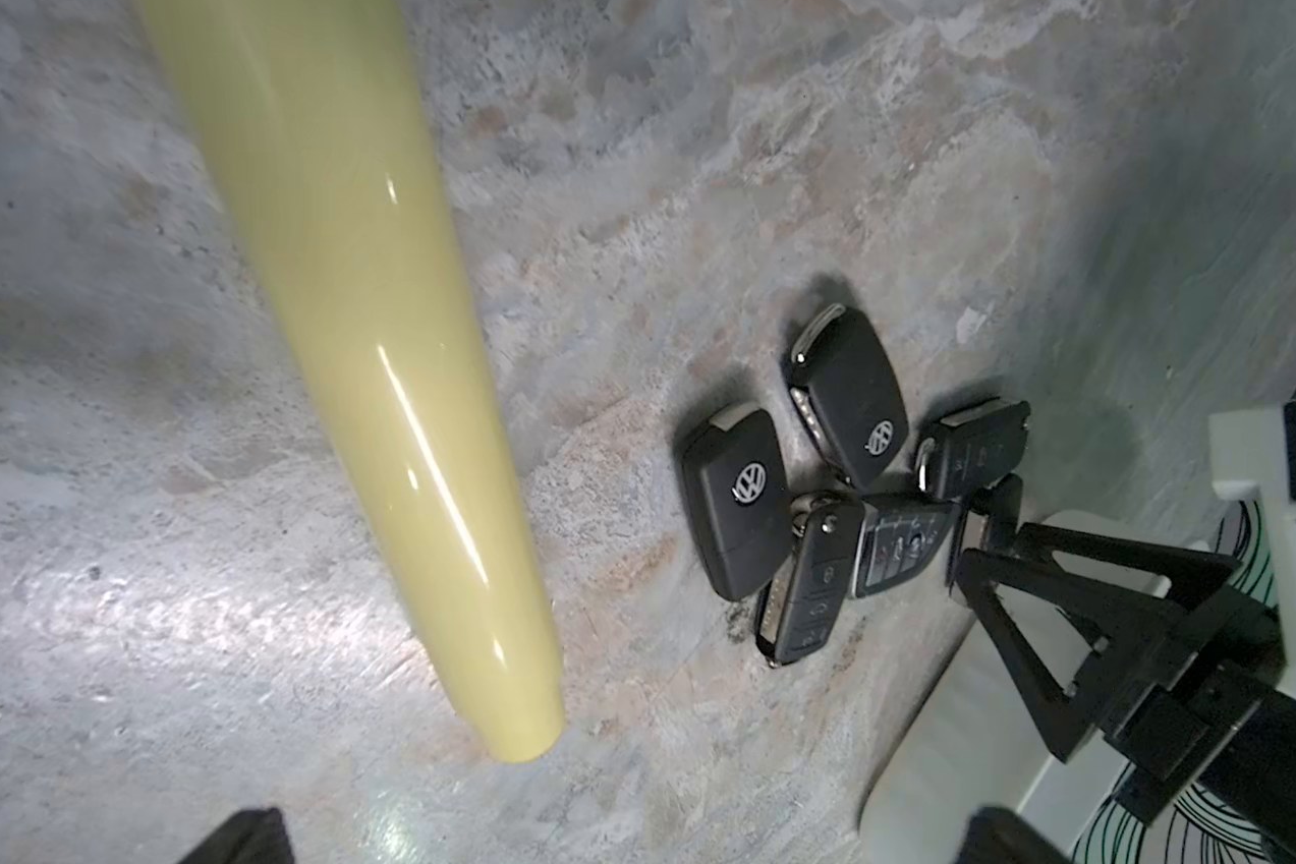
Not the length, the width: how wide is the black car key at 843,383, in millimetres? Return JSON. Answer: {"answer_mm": 36}
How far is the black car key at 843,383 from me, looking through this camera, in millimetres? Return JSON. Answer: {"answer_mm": 218}
